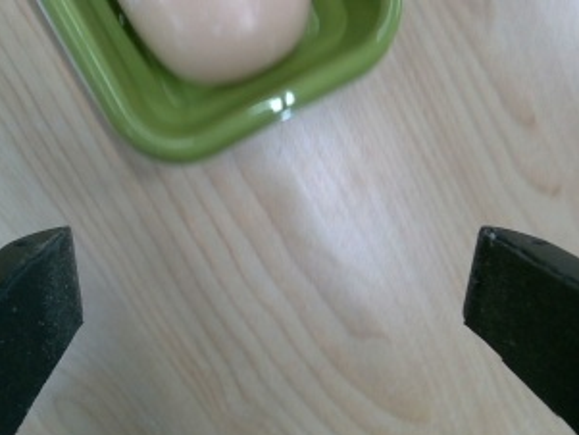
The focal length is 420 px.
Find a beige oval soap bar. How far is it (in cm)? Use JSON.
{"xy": [218, 41], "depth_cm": 11.6}
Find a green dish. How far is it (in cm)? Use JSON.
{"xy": [179, 120], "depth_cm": 12.1}
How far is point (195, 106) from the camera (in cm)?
12.7
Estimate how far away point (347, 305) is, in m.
0.175
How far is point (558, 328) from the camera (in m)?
0.071
